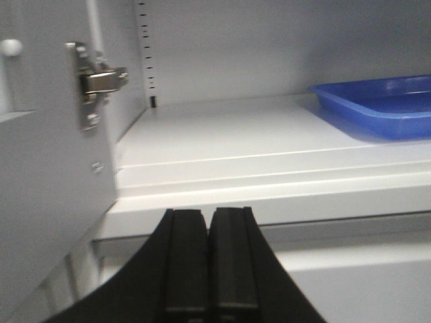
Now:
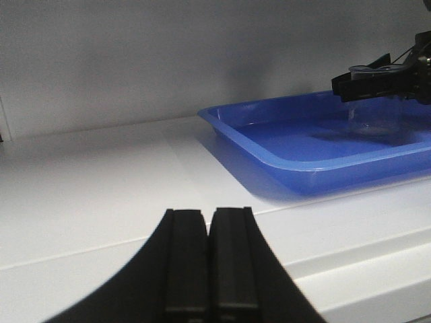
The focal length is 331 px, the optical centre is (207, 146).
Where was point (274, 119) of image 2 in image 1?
[375, 95]
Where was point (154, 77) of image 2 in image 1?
[273, 60]
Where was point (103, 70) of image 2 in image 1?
[235, 55]
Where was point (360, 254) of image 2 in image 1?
[427, 166]
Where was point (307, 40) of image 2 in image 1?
[413, 29]
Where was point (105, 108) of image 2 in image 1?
[234, 84]
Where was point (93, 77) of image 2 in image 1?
[227, 60]
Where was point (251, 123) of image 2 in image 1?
[355, 96]
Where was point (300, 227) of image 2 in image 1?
[388, 153]
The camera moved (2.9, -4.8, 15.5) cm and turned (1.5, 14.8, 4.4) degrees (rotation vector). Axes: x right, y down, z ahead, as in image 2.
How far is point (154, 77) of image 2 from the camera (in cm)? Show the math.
Match in image 1: (273, 60)
Lens distortion: small
With the camera's turn undone = (273, 60) rotated by (-1.5, -14.8, -4.4) degrees = (180, 69)
Parallax in x = 180 - 154 = 26 px
Pixels from centre = 180 - 207 = -27 px
Depth = (focal length × move right - pixels from centre × move ahead) / parallax = (331 × 2.9 - (-27) × 15.5) / 26 = (959.9 - (-418.5)) / 26 = 1378.4 / 26 = 53.0 cm
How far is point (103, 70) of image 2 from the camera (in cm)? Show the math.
Match in image 1: (235, 55)
Lens distortion: small
With the camera's turn undone = (235, 55) rotated by (-1.5, -14.8, -4.4) degrees = (142, 64)
Parallax in x = 142 - 103 = 39 px
Pixels from centre = 142 - 207 = -65 px
Depth = (focal length × move right - pixels from centre × move ahead) / parallax = (331 × 2.9 - (-65) × 15.5) / 39 = (959.9 - (-1007.5)) / 39 = 1967.4 / 39 = 50.4 cm
